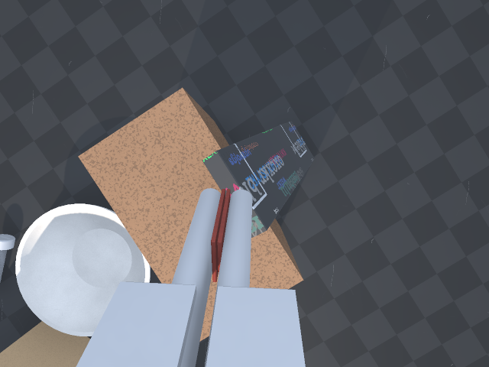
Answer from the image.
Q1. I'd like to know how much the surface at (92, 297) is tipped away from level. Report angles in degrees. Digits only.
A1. 42

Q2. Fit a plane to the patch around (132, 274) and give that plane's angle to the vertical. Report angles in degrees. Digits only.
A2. 50

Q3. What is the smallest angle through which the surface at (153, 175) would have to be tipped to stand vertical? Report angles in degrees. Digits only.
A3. 90

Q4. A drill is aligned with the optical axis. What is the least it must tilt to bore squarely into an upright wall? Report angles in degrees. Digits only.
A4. 85

